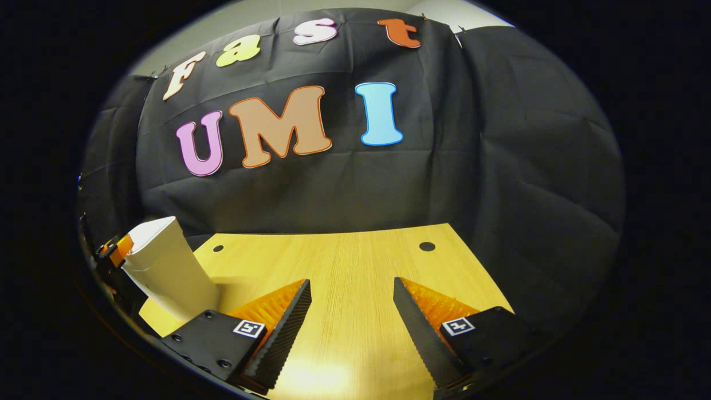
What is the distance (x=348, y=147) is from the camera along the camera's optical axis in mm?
630

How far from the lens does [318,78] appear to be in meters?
0.519

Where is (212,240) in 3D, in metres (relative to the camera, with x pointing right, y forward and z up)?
(-0.698, 0.709, -0.207)

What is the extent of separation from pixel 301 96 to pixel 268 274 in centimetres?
67.7

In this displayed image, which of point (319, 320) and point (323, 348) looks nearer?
point (323, 348)

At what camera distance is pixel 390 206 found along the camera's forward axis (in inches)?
28.70

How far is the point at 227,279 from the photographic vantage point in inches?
18.23

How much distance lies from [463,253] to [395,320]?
37.5cm

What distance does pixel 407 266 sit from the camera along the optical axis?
530 millimetres

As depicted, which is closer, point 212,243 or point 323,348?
point 323,348

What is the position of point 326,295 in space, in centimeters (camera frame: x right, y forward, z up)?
(-7.4, 42.9, -28.1)

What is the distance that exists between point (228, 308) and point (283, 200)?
47.8 cm

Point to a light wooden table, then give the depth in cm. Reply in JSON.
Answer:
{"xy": [353, 266], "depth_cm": 54.4}

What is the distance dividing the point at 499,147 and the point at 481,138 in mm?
101

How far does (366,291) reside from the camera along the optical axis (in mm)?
438

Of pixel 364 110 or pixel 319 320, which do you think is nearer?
pixel 319 320

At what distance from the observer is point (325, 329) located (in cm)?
31.9

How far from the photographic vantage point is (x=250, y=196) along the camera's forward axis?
0.658 metres
